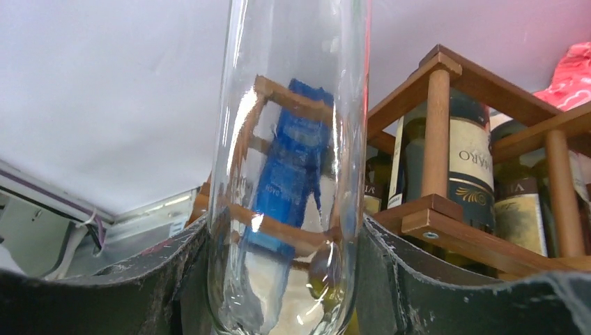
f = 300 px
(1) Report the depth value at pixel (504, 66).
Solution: 418 mm
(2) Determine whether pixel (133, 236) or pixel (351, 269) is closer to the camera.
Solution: pixel (351, 269)
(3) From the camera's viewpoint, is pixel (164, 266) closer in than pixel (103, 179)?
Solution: yep
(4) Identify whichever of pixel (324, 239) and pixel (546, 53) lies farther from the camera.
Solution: pixel (546, 53)
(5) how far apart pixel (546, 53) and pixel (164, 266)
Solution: 534 mm
